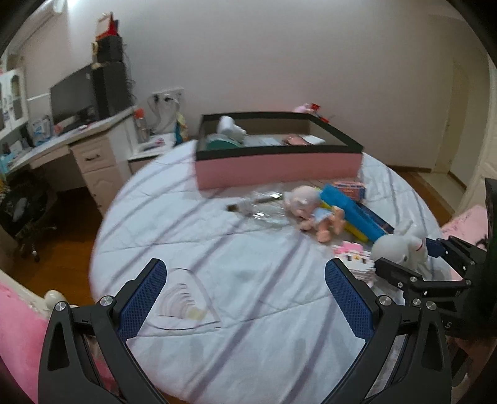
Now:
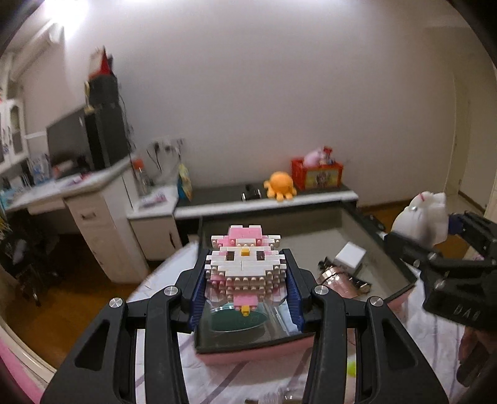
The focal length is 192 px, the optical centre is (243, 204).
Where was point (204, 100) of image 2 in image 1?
[203, 57]
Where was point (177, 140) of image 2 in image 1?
[176, 92]
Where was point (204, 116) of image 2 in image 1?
[202, 71]
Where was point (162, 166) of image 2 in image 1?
[161, 115]
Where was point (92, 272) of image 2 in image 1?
[90, 220]
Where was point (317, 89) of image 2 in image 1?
[308, 53]
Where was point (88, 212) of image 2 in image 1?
[92, 154]
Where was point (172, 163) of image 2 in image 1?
[170, 113]
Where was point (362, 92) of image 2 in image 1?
[351, 60]
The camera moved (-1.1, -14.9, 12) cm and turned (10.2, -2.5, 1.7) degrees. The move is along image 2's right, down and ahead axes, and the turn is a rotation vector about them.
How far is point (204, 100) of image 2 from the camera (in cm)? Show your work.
Match in image 1: (203, 57)
Lens distortion: too large to triangulate
Depth by eye ≈ 108.0 cm
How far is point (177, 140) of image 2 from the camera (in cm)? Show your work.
Match in image 1: (176, 92)
Lens distortion: too large to triangulate
Depth by eye ≈ 117.9 cm
